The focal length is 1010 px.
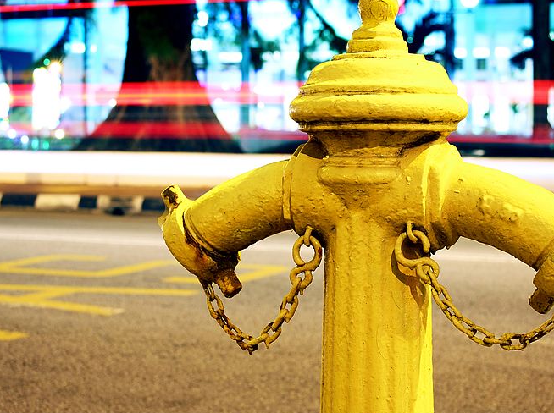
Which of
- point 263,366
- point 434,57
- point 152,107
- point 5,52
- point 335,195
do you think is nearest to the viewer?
point 335,195

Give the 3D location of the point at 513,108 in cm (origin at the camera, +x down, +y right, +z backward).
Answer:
(-426, 1031, -4350)

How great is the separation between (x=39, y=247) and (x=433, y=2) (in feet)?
71.5

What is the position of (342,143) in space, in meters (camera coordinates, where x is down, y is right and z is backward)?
(-0.14, 0.15, -2.25)

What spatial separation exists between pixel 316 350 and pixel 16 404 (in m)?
1.61

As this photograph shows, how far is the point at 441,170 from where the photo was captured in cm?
219

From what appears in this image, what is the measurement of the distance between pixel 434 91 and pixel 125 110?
18.1 m

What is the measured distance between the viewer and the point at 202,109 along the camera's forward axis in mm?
20079

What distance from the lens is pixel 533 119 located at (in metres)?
23.2

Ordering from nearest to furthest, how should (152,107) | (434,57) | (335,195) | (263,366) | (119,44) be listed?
1. (335,195)
2. (263,366)
3. (152,107)
4. (434,57)
5. (119,44)

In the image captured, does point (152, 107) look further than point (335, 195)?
Yes

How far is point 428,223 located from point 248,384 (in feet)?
9.26

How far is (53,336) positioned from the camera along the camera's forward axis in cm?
584

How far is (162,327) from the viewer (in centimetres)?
602

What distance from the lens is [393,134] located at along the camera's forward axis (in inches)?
86.5

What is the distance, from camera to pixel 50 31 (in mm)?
56922

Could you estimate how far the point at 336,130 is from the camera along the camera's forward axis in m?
2.22

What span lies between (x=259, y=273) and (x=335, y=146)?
5.60 meters

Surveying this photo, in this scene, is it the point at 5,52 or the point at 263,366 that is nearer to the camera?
the point at 263,366

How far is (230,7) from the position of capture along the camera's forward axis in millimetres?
20034

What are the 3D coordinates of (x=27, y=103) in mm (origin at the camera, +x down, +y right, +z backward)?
(-2868, -6944, -28335)

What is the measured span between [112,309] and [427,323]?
4472 millimetres
